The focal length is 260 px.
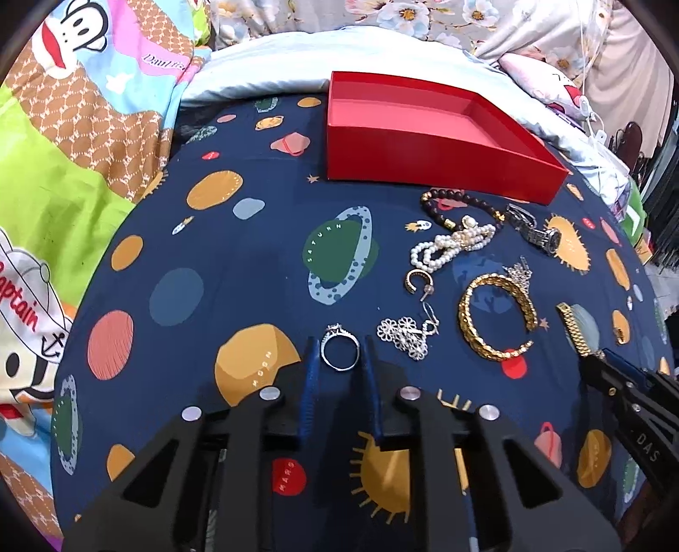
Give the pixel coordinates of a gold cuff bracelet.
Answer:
(495, 314)

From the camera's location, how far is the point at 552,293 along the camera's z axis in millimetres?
152

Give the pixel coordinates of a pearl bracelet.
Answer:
(450, 246)

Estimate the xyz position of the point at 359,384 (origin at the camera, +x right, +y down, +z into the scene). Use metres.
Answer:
(0.010, 0.052, 0.118)

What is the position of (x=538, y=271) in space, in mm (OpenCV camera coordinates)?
(158, -3, 163)

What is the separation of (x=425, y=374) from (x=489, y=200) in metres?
0.172

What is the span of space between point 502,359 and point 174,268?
0.696ft

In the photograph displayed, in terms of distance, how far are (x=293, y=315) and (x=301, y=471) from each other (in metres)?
0.080

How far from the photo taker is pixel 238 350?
0.407ft

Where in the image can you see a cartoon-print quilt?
[64, 149]

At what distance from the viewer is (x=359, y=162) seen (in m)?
0.185

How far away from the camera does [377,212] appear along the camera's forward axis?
0.605 ft

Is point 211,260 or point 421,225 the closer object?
point 211,260

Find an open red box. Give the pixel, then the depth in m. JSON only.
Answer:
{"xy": [425, 140], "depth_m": 0.167}

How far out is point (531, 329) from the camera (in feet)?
0.439

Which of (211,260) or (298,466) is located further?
(211,260)

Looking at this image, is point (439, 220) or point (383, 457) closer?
point (383, 457)

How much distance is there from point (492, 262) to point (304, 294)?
0.133 m

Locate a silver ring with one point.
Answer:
(340, 351)

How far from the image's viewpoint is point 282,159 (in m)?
0.225

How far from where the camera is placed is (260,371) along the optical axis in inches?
4.69

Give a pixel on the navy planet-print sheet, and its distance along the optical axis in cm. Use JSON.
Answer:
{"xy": [255, 263], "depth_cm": 15.5}

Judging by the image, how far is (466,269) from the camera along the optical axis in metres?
0.160
